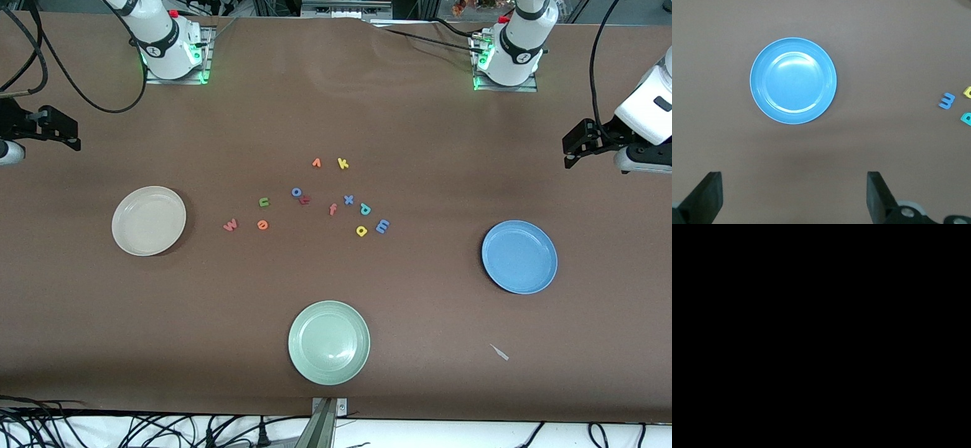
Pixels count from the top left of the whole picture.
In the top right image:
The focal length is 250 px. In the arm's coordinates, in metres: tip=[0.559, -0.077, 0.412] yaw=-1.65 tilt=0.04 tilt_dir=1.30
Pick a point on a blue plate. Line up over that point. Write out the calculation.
Blue plate: at (794, 80)
Where the gripper would land: (813, 96)
Error right in the picture ≈ -0.044 m
Error up in the picture ≈ 0.038 m
Picture right, in the arm's axes = (cos(yaw), sin(yaw)) = (cos(-1.65), sin(-1.65)) = (-0.079, -0.997)
Picture up, in the arm's axes = (-sin(yaw), cos(yaw)) = (0.997, -0.079)
Move = error right × picture right + error up × picture up = -0.044 × (-0.079, -0.997) + 0.038 × (0.997, -0.079) = (0.041, 0.041) m
Goal = tip + move = (0.559, -0.077) + (0.041, 0.041) = (0.600, -0.036) m
Length of the move = √(0.041² + 0.041²) = 0.058 m
Lined up to begin with (within 0.02 m)? 0.058 ≥ 0.02, so no
